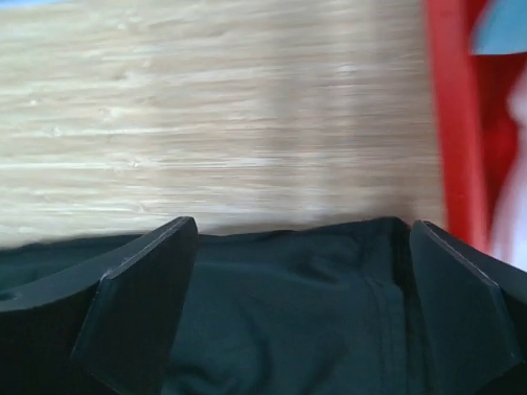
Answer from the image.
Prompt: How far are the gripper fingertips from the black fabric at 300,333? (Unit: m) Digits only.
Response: 0.119

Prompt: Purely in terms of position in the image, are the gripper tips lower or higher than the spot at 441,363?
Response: higher

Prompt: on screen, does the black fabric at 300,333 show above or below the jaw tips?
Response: below

